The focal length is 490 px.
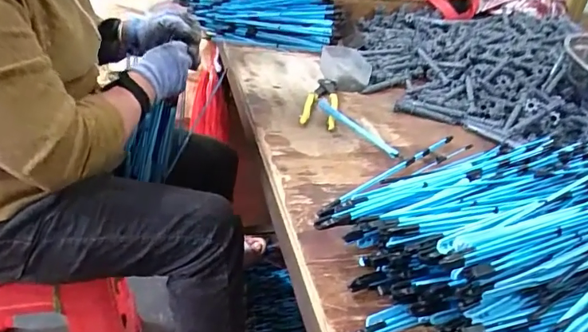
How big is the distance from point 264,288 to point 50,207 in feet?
2.693

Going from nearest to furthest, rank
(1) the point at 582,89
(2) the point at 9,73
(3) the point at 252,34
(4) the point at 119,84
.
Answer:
1. (2) the point at 9,73
2. (4) the point at 119,84
3. (1) the point at 582,89
4. (3) the point at 252,34

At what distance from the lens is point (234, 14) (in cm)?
99.3

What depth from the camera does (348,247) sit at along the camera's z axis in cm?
45.4

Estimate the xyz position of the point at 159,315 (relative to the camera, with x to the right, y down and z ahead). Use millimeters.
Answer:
(-389, 433, 1409)

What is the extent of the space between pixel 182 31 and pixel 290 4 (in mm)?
311

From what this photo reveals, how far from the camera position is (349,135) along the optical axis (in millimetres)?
668

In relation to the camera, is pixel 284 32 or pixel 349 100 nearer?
pixel 349 100

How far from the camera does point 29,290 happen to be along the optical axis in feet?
2.530

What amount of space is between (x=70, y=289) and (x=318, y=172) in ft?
1.618

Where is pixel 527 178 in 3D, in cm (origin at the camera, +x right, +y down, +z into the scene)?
(22.5, 1.2, 47.0)

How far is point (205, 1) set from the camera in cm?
102.2

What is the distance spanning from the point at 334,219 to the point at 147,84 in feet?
1.407

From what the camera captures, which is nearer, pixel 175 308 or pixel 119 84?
pixel 119 84

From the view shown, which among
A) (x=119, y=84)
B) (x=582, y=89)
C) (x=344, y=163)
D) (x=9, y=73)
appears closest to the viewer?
(x=9, y=73)

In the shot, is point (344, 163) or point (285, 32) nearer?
point (344, 163)

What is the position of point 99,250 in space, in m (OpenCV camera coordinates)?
(-0.285, 0.124, 0.711)

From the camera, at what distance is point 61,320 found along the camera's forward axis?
1.324 meters

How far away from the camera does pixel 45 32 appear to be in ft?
1.873

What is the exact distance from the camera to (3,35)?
48.2 centimetres

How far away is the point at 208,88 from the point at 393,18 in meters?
0.480

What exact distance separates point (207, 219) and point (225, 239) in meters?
0.042

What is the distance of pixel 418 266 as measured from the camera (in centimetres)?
38.5
